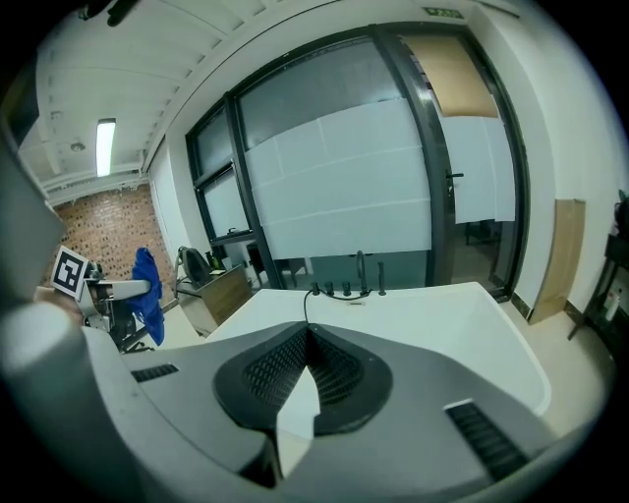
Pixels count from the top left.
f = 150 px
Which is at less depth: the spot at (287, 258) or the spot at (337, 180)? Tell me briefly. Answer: Going with the spot at (337, 180).
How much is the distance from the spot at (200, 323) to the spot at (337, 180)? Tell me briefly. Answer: Straight line: 174.0cm.
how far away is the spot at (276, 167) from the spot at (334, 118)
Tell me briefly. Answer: Somewhere around 63.0cm.
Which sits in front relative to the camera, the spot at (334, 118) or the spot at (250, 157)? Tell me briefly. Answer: the spot at (334, 118)
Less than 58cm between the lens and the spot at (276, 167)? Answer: No
